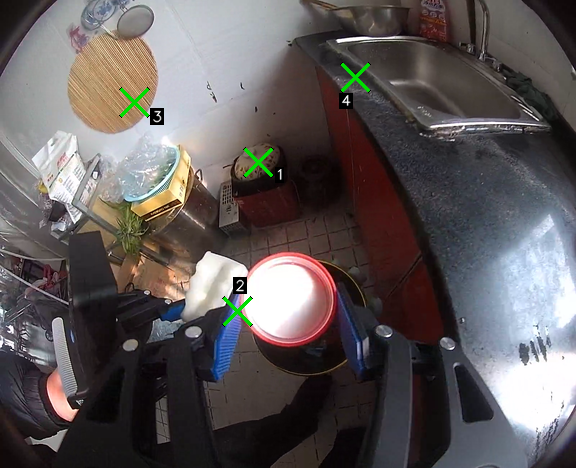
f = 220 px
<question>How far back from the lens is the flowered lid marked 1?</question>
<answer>34.9 inches</answer>
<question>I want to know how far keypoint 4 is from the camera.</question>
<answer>12.2 inches</answer>
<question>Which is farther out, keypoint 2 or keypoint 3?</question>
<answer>Keypoint 3</answer>
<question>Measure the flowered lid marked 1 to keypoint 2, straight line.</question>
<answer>34.0 inches</answer>
